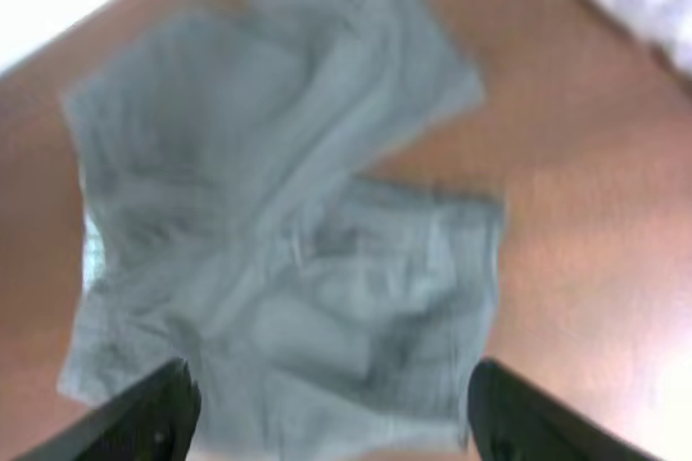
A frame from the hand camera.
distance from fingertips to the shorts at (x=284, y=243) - 33.7 cm
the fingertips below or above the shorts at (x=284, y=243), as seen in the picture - below
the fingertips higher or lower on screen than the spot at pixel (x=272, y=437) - higher
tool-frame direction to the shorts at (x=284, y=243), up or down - down
